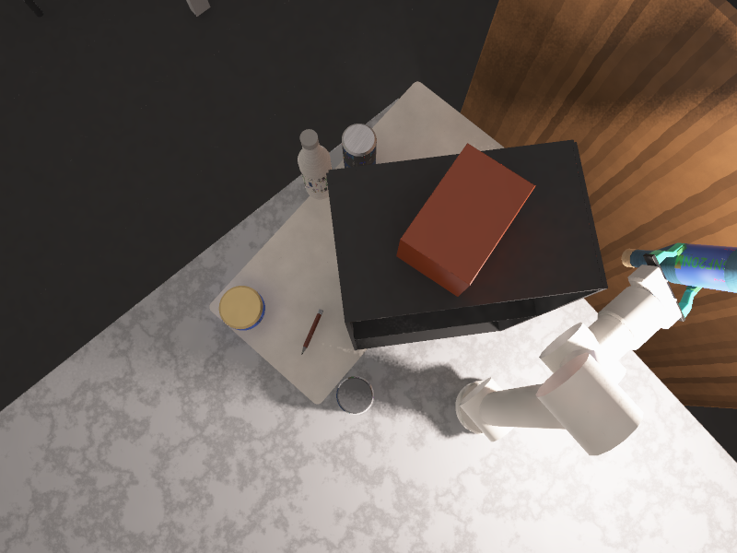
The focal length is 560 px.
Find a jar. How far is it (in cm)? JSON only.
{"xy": [355, 395], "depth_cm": 98.4}
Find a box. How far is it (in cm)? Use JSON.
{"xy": [463, 219], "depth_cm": 55.7}
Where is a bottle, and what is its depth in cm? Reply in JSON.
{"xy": [695, 265], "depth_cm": 77.3}
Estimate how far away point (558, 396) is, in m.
0.600
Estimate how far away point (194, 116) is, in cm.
208.5
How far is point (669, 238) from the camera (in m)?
1.266
